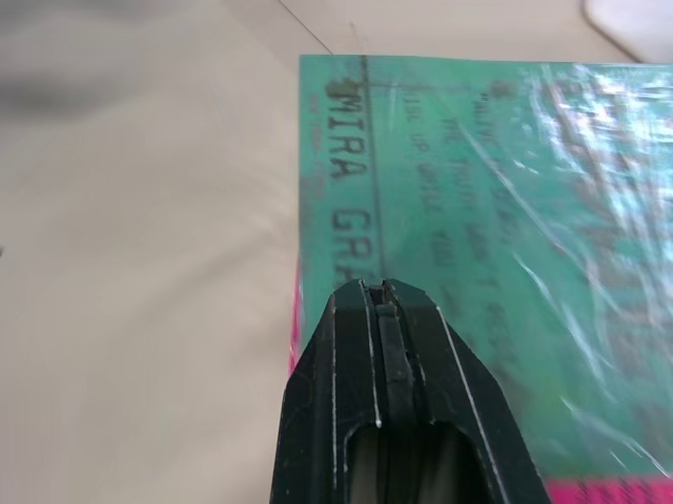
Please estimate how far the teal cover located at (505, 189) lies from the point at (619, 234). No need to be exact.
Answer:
Approximately 4cm
